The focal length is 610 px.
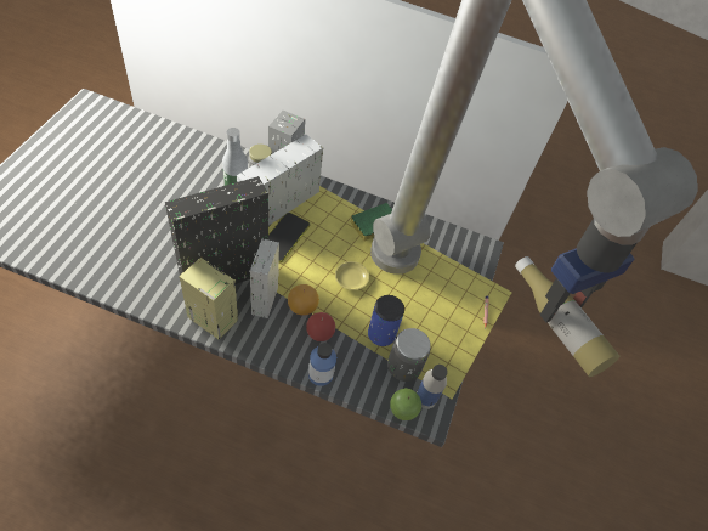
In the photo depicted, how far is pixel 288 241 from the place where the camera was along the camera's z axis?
153.4cm

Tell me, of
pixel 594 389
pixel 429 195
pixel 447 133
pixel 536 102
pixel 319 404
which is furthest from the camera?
pixel 594 389

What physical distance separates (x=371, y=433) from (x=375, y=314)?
34.26 inches

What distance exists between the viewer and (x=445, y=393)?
1.354 metres

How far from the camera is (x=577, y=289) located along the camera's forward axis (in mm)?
928

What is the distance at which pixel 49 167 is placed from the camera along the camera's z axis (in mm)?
1595

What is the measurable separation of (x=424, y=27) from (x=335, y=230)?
54.1 cm

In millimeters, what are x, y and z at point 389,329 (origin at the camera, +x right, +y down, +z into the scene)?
(77, 140, 1337)

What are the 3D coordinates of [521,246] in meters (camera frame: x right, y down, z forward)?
(0.715, -0.082, 2.604)

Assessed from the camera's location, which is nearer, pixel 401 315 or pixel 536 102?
pixel 401 315

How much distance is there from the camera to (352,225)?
1.594 meters

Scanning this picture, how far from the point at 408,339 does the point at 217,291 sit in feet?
1.331

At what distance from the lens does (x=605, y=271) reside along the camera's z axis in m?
0.911

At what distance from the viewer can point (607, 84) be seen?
31.31 inches

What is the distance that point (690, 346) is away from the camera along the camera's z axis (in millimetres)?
2403

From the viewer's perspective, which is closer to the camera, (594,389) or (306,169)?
(306,169)

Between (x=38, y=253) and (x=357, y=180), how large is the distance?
3.072ft
